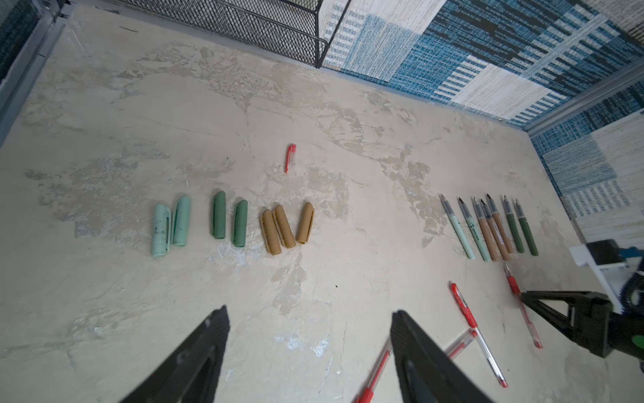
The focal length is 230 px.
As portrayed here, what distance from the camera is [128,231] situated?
0.841 ft

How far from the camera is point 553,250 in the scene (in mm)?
528

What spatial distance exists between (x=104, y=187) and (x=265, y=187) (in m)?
0.188

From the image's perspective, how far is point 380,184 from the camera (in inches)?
16.28

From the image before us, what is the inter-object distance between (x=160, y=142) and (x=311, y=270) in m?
0.262

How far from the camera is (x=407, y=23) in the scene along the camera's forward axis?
0.449 m

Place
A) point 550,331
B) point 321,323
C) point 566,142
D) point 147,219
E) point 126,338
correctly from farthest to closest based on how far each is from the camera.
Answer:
1. point 566,142
2. point 550,331
3. point 321,323
4. point 147,219
5. point 126,338

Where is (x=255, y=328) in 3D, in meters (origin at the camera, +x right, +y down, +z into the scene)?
(-0.063, 0.146, 0.264)

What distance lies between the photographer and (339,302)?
0.308m

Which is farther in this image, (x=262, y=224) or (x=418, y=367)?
(x=262, y=224)

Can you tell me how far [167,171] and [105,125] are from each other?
0.310 ft

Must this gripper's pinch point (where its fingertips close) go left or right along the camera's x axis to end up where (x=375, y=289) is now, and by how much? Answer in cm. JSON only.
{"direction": "right", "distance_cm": 9.8}

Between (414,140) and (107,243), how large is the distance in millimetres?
544

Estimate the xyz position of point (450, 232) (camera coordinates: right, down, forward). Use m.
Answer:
(0.271, 0.067, 0.431)

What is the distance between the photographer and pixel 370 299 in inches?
12.81

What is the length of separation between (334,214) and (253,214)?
124 millimetres

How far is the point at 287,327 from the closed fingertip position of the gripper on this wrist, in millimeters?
210

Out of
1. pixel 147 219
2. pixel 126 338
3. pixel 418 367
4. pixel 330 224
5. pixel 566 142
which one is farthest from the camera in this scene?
pixel 566 142

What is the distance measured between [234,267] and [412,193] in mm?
341

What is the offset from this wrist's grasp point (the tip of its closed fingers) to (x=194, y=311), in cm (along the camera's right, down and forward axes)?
(-12.7, 7.0, 15.6)

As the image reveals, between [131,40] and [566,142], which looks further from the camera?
[566,142]

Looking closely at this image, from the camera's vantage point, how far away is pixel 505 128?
0.669 metres

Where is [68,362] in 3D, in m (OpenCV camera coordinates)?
(-0.218, 0.143, 0.204)

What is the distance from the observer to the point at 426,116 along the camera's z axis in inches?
21.54

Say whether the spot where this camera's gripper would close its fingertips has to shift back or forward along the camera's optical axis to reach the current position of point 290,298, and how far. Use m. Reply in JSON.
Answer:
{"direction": "forward", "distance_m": 0.195}

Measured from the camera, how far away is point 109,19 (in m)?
0.349
